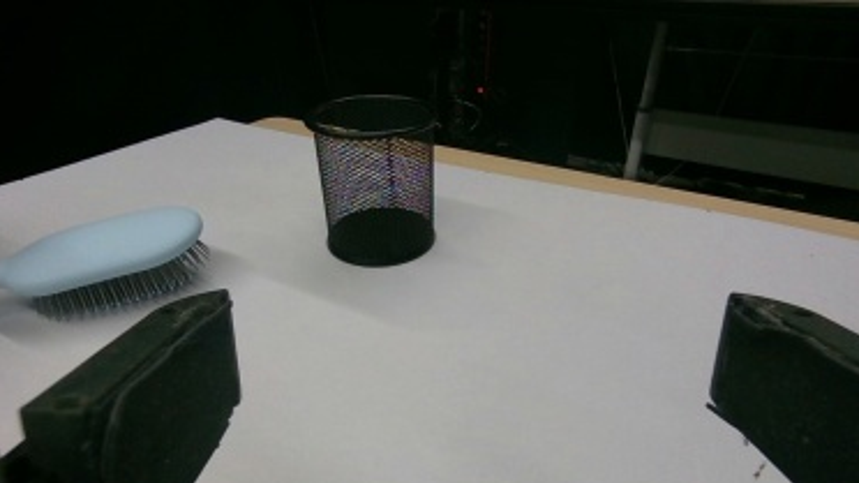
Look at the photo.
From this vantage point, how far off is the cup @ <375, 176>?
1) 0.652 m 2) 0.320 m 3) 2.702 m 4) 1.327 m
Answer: 2)
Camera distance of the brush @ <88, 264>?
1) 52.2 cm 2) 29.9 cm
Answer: 2)
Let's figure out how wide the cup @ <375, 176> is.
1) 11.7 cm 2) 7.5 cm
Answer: 2)
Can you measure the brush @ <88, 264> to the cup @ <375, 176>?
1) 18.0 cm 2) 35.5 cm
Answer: 1)
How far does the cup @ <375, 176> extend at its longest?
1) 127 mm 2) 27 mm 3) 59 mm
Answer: 1)
